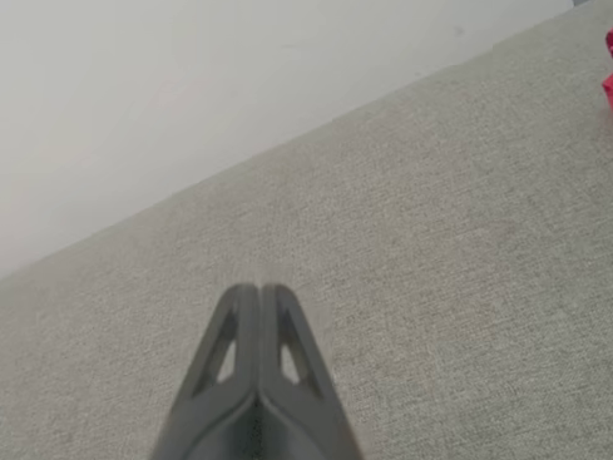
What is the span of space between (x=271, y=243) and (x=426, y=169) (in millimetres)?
87

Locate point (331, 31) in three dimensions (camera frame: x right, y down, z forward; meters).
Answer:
(0.023, -0.185, 0.578)

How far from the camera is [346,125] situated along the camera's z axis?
412mm

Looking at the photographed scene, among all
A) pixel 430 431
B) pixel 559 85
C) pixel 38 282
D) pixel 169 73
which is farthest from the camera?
pixel 169 73

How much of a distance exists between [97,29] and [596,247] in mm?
476

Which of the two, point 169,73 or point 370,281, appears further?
point 169,73

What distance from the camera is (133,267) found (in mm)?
379

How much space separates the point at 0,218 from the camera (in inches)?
25.17

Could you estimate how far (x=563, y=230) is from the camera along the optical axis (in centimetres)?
25.0

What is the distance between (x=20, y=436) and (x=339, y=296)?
17.3cm

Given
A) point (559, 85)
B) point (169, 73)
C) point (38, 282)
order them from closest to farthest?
point (559, 85) → point (38, 282) → point (169, 73)

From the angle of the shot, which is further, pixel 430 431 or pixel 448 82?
pixel 448 82

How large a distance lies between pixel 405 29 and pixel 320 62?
0.08 m

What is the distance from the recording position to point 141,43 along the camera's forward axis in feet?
1.85

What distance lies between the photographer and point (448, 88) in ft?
1.28

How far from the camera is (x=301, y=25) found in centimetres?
57.2

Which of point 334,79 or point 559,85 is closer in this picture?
point 559,85

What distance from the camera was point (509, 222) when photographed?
0.26 metres

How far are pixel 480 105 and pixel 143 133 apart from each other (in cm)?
36.9

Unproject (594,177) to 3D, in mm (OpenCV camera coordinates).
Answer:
(118, -22, 265)

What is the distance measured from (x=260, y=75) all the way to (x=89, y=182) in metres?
0.21

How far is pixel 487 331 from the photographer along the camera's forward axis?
23.0 centimetres

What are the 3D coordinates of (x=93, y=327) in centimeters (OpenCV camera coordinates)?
(-12.0, 5.6, 34.6)
